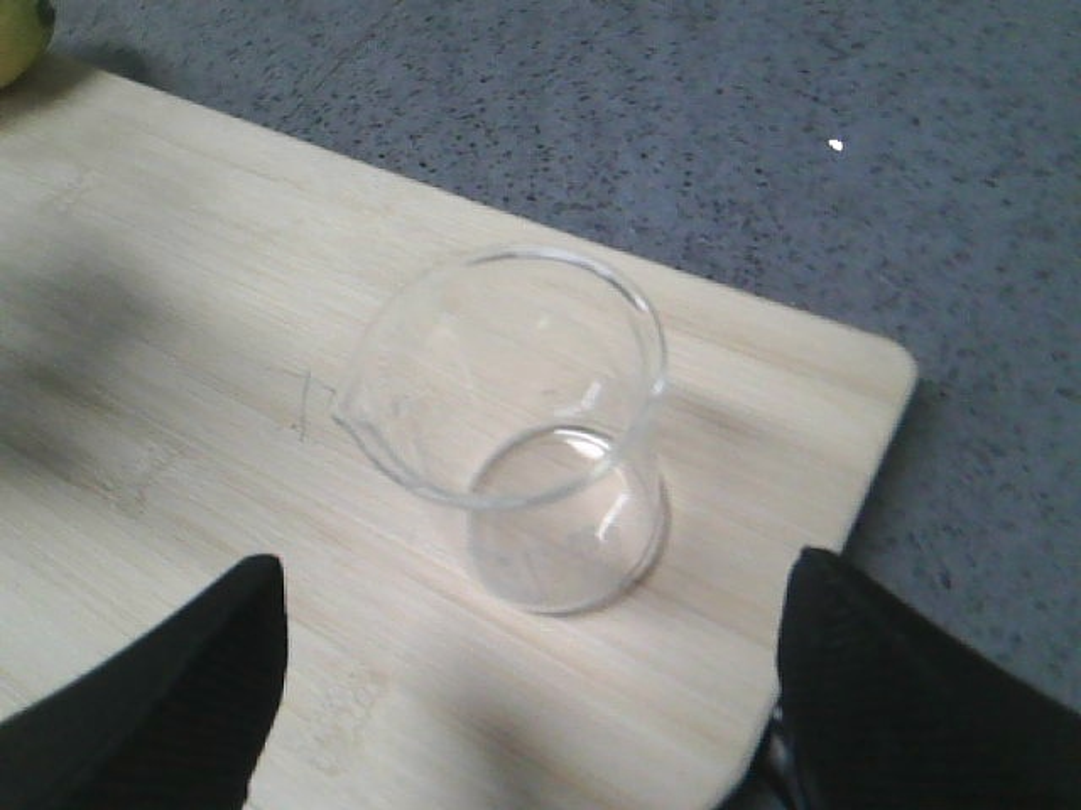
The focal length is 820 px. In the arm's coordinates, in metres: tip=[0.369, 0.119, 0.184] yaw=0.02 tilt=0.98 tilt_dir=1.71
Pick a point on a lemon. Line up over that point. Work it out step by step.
Lemon: at (17, 37)
Spot straight below the gripper: (598, 698)
Offset right in the image ≈ -0.170 m
Offset up in the image ≈ 0.208 m
Image right, in the arm's axes = (cos(yaw), sin(yaw)) = (cos(0.02), sin(0.02)) = (1.000, 0.020)
Image up, in the arm's axes = (-sin(yaw), cos(yaw)) = (-0.020, 1.000)
Move = offset right × image right + offset up × image up = -0.170 × (1.000, 0.020) + 0.208 × (-0.020, 1.000) = (-0.174, 0.205) m
New position = tip + move = (0.369, 0.119) + (-0.174, 0.205) = (0.195, 0.324) m
Length of the move = √((-0.174)² + 0.205²) = 0.269 m
Lined up to begin with (within 0.02 m)? 0.269 ≥ 0.02, so no
